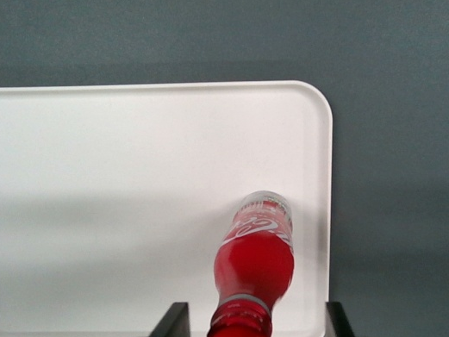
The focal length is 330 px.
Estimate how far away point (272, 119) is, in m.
0.30
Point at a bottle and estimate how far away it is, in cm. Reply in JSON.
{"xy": [253, 262], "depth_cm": 18.9}
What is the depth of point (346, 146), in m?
0.30
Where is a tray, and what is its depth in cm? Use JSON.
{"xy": [123, 180], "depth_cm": 31.1}
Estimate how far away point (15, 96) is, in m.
0.29
